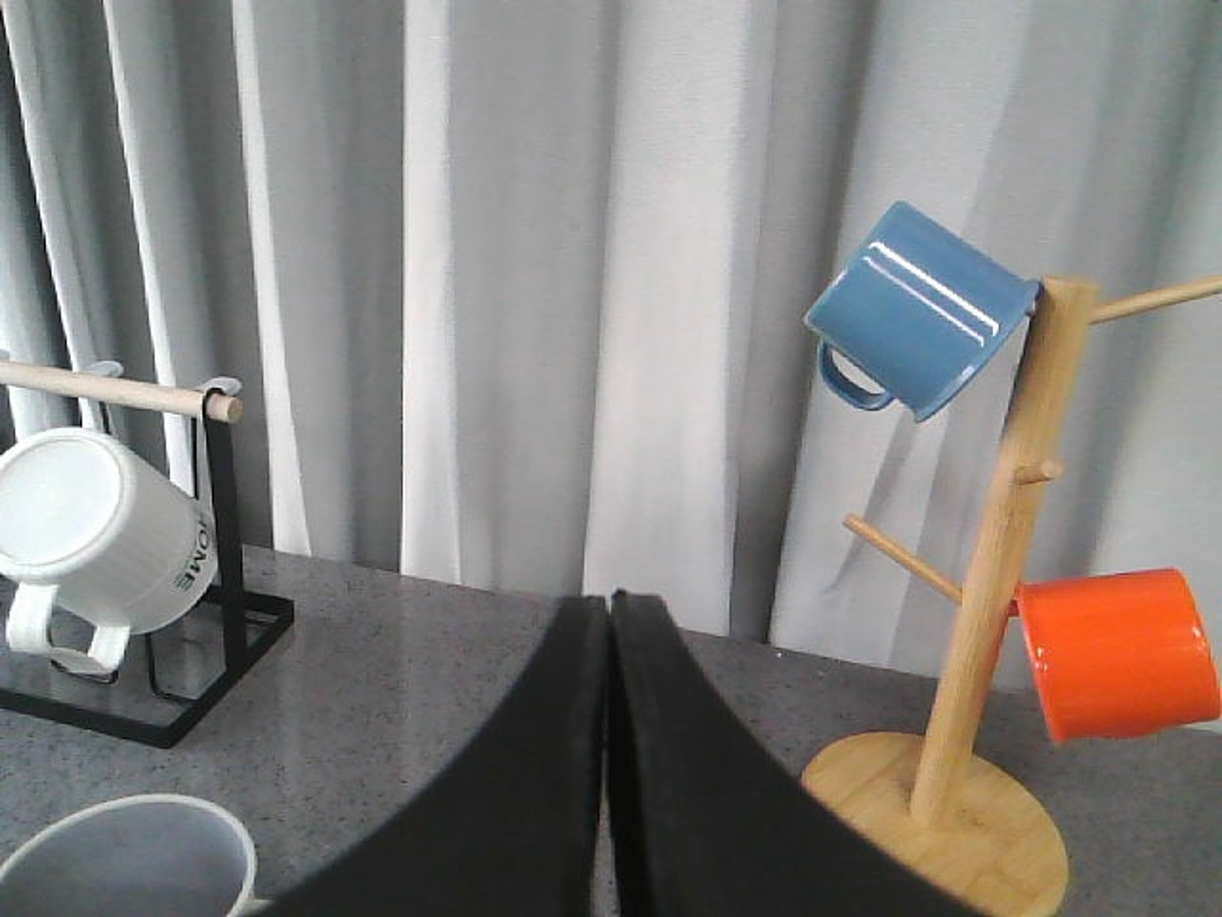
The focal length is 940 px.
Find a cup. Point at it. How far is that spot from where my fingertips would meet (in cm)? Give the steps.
Where the fingertips would meet: pixel (628, 694), depth ≈ 11.7 cm
Cup: pixel (919, 310), depth ≈ 37.2 cm
Ahead = object depth - fingertip depth = 37.2 - 11.7 = 25.5 cm
Right of the fingertips ≈ 12.1 cm
Down from the fingertips ≈ -8.2 cm
Straight-line distance = sqrt(ahead^2 + right^2 + down^2) = sqrt(25.5^2 + 12.1^2 + (-8.2)^2) = 29.4 cm
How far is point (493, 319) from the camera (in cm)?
61.0
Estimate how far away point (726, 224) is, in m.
0.528
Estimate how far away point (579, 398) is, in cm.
62.9
